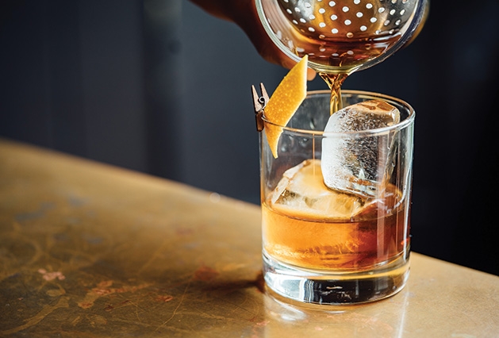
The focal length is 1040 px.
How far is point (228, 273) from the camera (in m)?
0.626
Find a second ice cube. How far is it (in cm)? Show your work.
Location: (358, 148)
Endpoints: (347, 192), (373, 100)
Span in pixels = √((373 - 347)² + (192 - 100)²) = 96 px
True span ≈ 5.1 cm
Distance from the camera = focal length × true span / span in pixels = 1040 × 5.1 / 96 = 55.2 cm
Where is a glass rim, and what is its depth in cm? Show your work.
Location: (352, 132)
Endpoints: (265, 123), (414, 110)
Span in pixels = √((414 - 265)² + (123 - 110)²) = 150 px
True span ≈ 8.0 cm
Distance from the camera = focal length × true span / span in pixels = 1040 × 8.0 / 150 = 55.5 cm
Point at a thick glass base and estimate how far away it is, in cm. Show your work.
Location: (335, 282)
Endpoints: (265, 281), (404, 282)
Span in pixels = √((404 - 265)² + (282 - 281)²) = 139 px
True span ≈ 7.7 cm
Distance from the camera = focal length × true span / span in pixels = 1040 × 7.7 / 139 = 57.6 cm
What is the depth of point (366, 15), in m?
0.547
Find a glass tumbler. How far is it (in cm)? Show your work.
Location: (336, 219)
Endpoints: (328, 303), (347, 90)
Span in pixels = √((347 - 328)² + (303 - 90)²) = 214 px
True span ≈ 11.6 cm
Distance from the camera = focal length × true span / span in pixels = 1040 × 11.6 / 214 = 56.4 cm
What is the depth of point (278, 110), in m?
0.572
